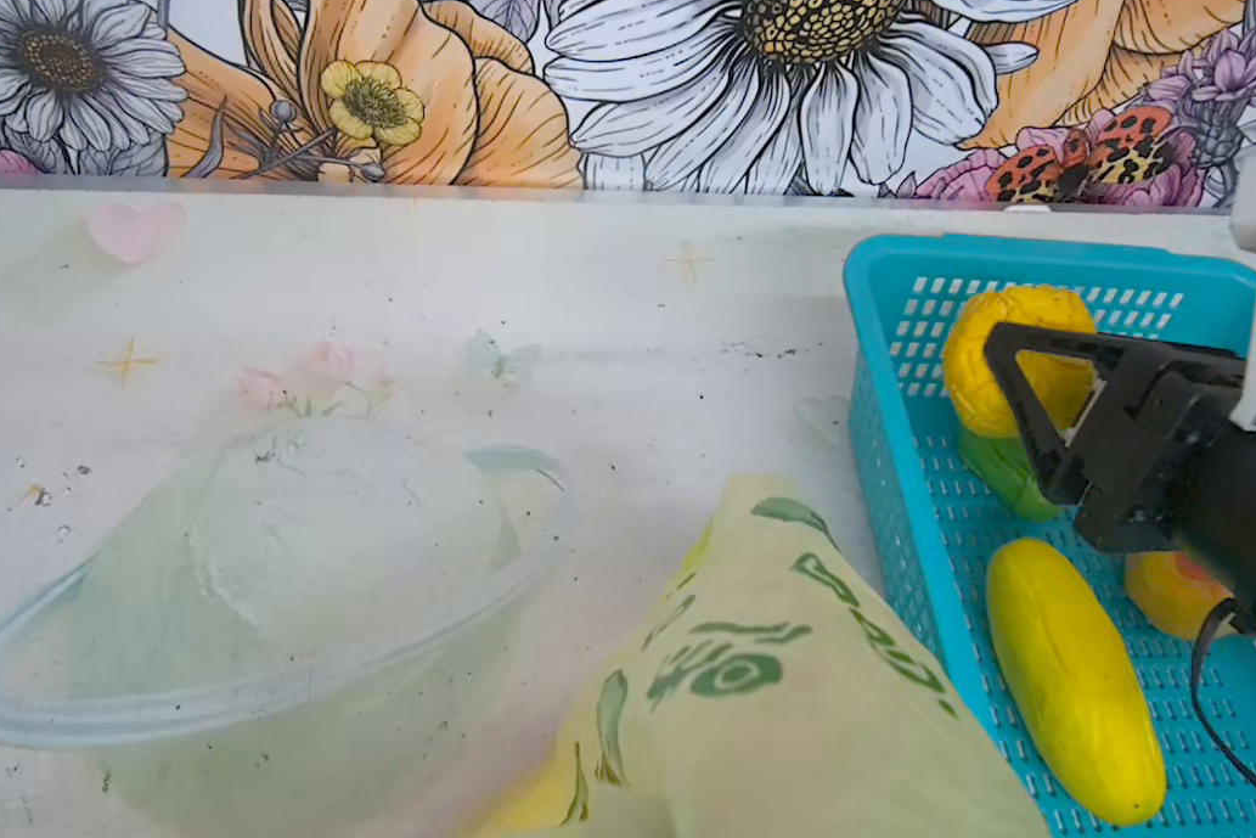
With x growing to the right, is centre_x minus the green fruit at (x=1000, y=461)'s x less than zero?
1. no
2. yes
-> 2. yes
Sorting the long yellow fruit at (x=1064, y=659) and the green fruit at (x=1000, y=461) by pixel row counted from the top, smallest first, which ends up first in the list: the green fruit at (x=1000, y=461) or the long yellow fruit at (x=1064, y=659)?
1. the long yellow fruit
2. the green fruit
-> 2. the green fruit
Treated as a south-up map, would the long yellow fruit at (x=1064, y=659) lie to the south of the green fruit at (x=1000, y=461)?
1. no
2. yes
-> 1. no
